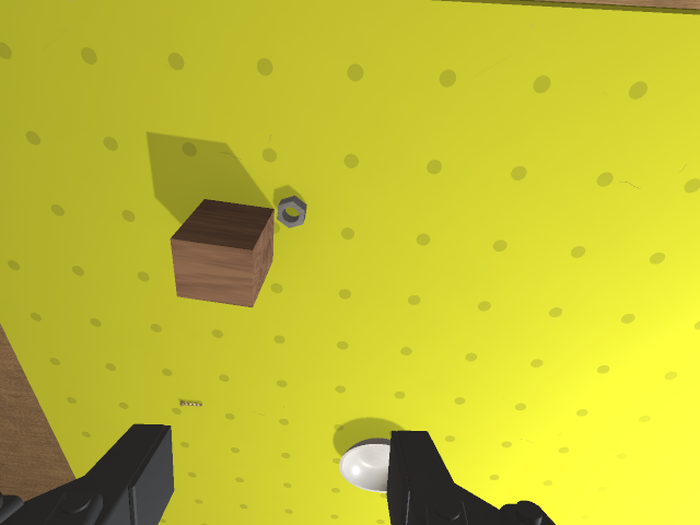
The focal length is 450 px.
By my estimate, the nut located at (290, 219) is 32.9 cm from the camera.
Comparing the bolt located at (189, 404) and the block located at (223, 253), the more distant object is the bolt.
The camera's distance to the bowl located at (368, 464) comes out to 48.1 cm.
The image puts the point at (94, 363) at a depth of 43.9 cm.
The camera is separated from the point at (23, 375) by 150.3 cm.
